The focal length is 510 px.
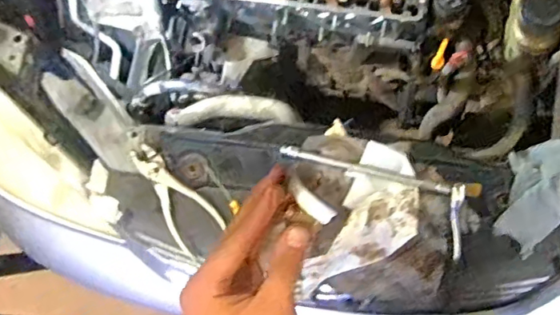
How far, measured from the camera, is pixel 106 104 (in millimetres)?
890

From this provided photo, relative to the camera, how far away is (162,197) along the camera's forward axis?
844 mm

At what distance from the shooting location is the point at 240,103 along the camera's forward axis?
0.903 metres

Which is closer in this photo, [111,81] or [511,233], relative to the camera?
[511,233]

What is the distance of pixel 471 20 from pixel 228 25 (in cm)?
49.2

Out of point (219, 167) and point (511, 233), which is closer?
point (511, 233)

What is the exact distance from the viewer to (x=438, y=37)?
938mm

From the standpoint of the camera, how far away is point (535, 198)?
68.4cm

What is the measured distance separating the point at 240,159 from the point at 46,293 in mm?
1107

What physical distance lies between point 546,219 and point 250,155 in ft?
1.532

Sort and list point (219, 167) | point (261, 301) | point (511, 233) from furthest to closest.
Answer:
point (219, 167)
point (511, 233)
point (261, 301)

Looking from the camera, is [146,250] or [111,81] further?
[111,81]

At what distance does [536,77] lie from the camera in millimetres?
799

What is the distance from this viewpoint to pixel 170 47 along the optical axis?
113.3 centimetres

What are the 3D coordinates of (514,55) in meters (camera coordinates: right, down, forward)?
(0.399, -0.175, 0.806)

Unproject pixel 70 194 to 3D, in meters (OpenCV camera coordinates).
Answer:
(-0.319, 0.063, 0.904)

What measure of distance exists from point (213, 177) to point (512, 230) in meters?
0.473

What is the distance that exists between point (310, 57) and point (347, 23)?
0.177 metres

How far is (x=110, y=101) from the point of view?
0.898m

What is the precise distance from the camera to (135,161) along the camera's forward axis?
2.777 ft

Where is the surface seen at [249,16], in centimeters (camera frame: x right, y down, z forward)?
(-4.8, -27.0, 103.3)

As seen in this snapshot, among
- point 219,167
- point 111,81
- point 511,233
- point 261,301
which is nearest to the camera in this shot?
point 261,301

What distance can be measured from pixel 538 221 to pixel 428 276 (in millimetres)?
188
